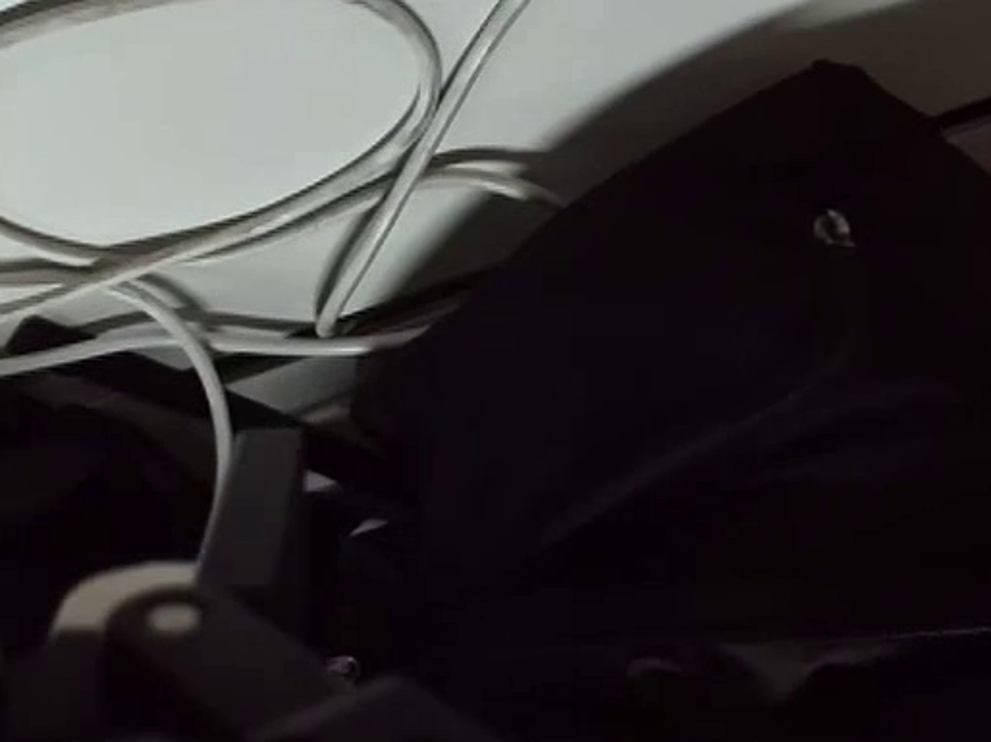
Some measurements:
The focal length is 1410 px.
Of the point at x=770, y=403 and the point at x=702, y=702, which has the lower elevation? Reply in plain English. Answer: The point at x=770, y=403 is lower.
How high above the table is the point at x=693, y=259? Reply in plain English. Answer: It's 3.7 in up.
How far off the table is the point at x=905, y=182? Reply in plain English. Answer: Its height is 3.1 in.
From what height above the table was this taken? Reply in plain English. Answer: The camera is at 19.3 in.
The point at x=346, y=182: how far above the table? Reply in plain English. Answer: Its height is 0.0 in.
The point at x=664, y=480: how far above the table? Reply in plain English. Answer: Its height is 6.7 in.
